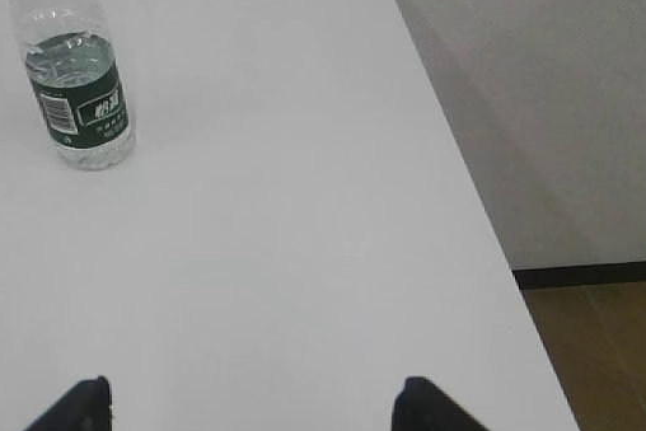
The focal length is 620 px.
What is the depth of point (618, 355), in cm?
121.8
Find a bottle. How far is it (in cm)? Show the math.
Location: (75, 88)
Edges: (30, 85), (115, 63)
Size in the image = √((115 − 30)² + (85 − 63)²) = 88 px
True size ≈ 5.5 cm
Depth = focal length × true size / size in the image = 620 × 5.5 / 88 = 38.8 cm
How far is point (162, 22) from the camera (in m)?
0.563
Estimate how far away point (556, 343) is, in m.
1.227
